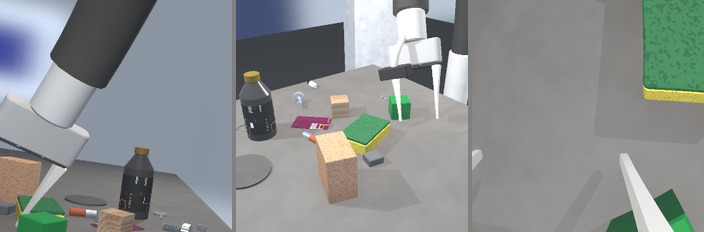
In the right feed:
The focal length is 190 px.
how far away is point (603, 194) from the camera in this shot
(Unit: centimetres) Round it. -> about 12 centimetres
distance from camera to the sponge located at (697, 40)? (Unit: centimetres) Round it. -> about 8 centimetres
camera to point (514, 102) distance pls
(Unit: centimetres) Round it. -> about 14 centimetres
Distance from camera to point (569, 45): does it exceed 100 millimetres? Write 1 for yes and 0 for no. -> 1
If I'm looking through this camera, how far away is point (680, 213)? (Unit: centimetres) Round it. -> about 7 centimetres
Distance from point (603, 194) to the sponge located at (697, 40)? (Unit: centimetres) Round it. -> about 11 centimetres
